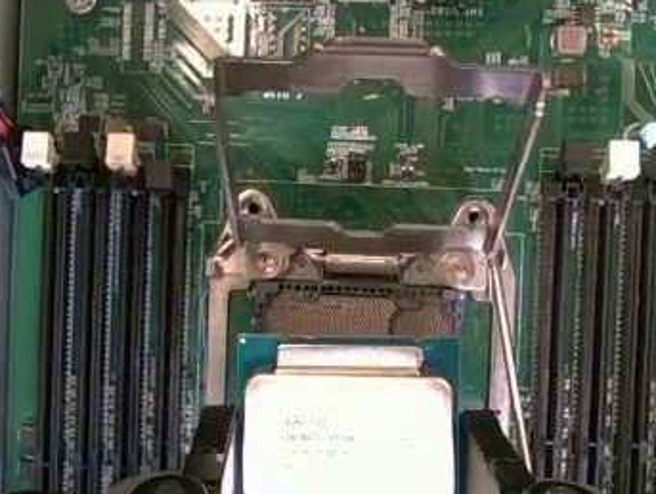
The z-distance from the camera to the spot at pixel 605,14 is 18.7cm.
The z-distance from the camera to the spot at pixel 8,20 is 18.8cm.
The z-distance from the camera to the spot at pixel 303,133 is 19.1cm.
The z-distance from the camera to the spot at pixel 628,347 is 18.9cm.
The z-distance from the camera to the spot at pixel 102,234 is 18.9cm.
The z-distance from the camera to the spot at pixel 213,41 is 19.0cm.
